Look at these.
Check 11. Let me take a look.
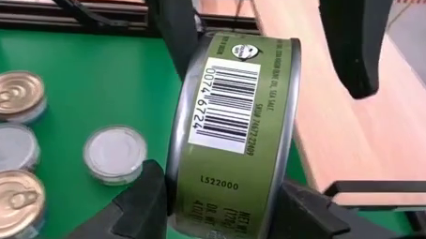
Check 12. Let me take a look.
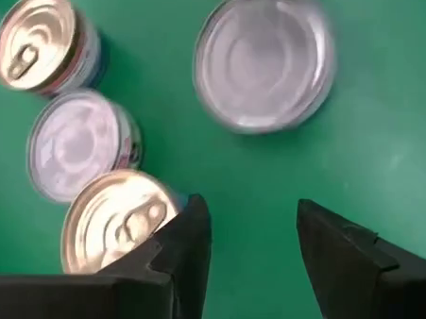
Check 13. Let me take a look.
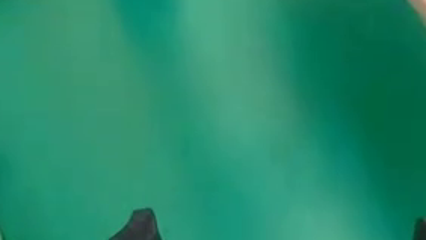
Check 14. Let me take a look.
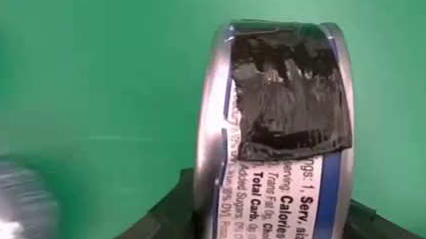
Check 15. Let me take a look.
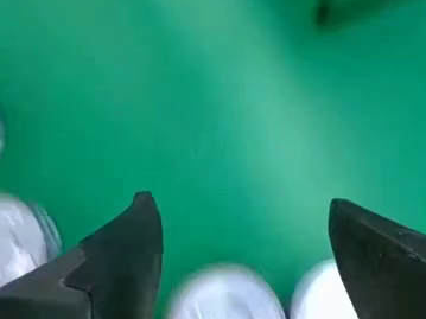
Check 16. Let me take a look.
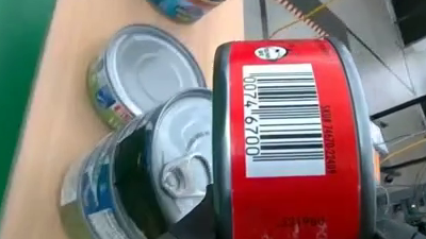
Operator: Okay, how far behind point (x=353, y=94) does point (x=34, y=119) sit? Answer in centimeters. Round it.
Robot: 14 cm farther.
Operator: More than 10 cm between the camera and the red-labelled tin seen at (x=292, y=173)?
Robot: no
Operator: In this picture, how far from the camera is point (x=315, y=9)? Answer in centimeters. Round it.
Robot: It's 324 cm away.
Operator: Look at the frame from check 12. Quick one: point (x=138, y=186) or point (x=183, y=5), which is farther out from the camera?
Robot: Probably point (x=183, y=5).
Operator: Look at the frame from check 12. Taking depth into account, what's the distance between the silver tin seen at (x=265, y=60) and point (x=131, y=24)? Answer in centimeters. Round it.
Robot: My estimate is 14 cm.
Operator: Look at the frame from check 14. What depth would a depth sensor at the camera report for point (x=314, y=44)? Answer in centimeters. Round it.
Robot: Roughly 7 cm from the viewpoint.
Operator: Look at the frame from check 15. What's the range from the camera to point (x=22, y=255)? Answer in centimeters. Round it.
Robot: Point (x=22, y=255) sits about 28 cm away.
